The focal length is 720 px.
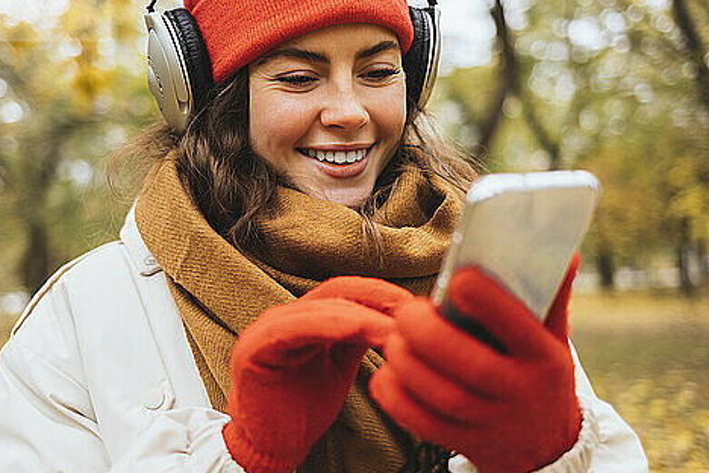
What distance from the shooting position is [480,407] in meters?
0.77

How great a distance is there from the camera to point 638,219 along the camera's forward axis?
31.6 ft

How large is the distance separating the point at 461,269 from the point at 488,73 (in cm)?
1227

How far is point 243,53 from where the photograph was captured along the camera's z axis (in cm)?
141

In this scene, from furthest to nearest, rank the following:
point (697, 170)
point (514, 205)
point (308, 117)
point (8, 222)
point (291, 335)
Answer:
point (8, 222), point (697, 170), point (308, 117), point (291, 335), point (514, 205)

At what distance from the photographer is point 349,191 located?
1459mm

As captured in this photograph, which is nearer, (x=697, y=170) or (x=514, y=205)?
(x=514, y=205)

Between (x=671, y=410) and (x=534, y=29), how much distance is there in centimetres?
554

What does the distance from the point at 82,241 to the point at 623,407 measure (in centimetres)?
715

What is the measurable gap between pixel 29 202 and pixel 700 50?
7.83 m

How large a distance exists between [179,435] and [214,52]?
2.63ft

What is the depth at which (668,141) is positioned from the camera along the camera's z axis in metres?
7.62

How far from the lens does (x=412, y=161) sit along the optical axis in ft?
5.30

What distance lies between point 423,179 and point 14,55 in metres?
6.96

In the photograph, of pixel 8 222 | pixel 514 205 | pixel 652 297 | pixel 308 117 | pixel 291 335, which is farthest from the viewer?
pixel 652 297

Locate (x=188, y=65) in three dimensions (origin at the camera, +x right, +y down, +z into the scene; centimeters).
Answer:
(-34, -35, 146)

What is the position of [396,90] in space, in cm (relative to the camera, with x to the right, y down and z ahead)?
(8, -30, 145)

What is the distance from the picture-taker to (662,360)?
764 cm

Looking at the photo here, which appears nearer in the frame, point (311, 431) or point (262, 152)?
point (311, 431)

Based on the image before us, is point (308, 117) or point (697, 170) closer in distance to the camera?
point (308, 117)

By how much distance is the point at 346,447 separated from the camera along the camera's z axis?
4.10 feet

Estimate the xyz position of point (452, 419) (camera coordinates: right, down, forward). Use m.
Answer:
(0.11, 0.20, 0.79)

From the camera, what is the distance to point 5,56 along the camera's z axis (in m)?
7.42
